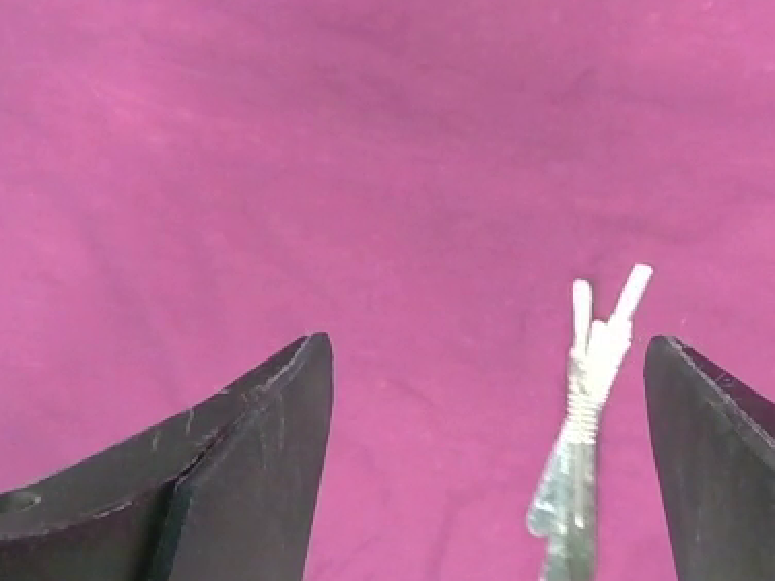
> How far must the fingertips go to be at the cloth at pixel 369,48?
~18.9 cm.
